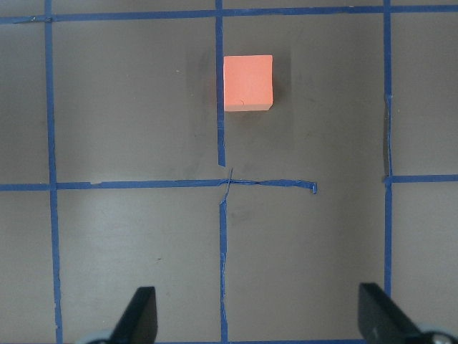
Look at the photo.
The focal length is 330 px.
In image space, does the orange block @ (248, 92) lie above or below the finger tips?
Above.
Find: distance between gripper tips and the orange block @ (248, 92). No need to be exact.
Approximately 30 cm.
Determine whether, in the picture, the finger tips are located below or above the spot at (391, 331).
Above.
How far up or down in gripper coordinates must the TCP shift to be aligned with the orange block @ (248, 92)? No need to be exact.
Up 13 cm.
